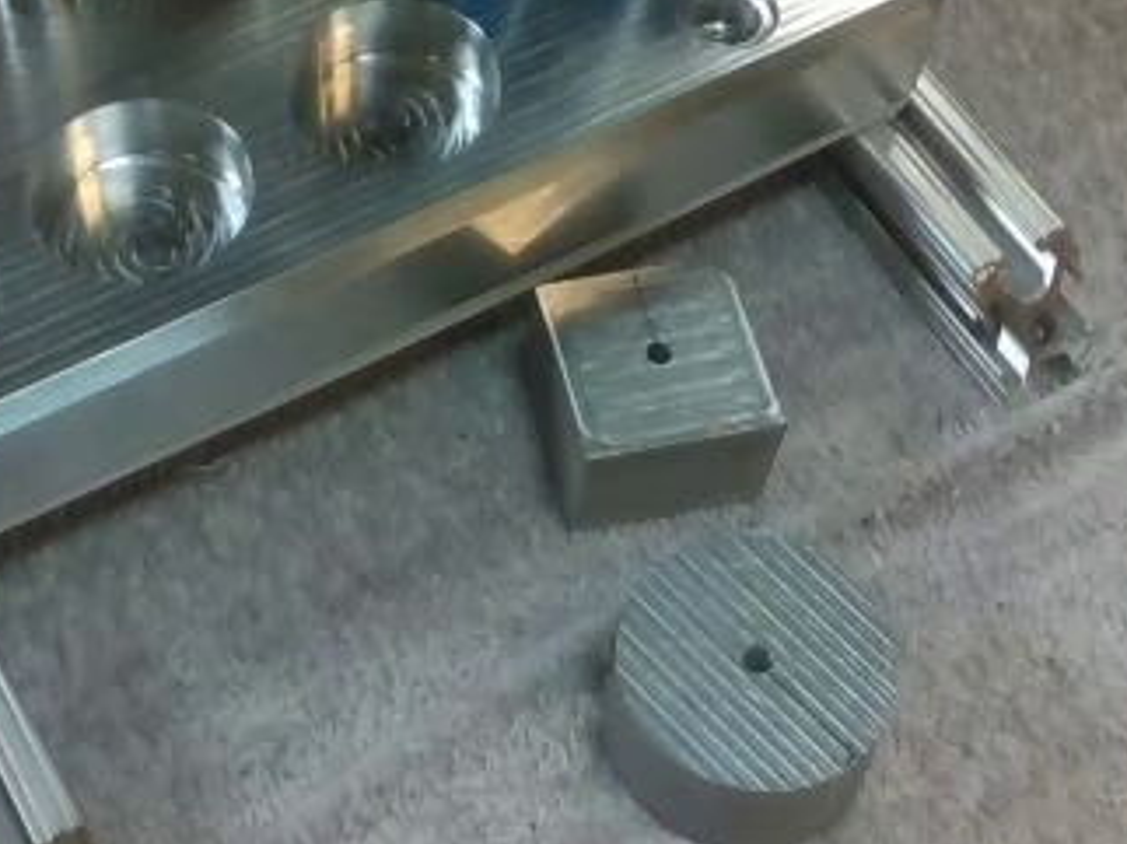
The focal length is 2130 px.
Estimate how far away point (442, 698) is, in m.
0.39
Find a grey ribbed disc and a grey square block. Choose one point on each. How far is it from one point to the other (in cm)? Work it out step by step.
Grey ribbed disc: pixel (750, 691), depth: about 36.4 cm
Grey square block: pixel (656, 400), depth: about 39.4 cm
Difference in the image plane: about 5.1 cm
Depth difference = 39.4 - 36.4 = 3.0 cm
Straight-line distance = sqrt(difference in the image plane^2 + depth difference^2) = sqrt(5.1^2 + 3.0^2) = 5.9 cm
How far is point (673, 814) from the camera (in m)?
0.37
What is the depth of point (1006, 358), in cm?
42.6
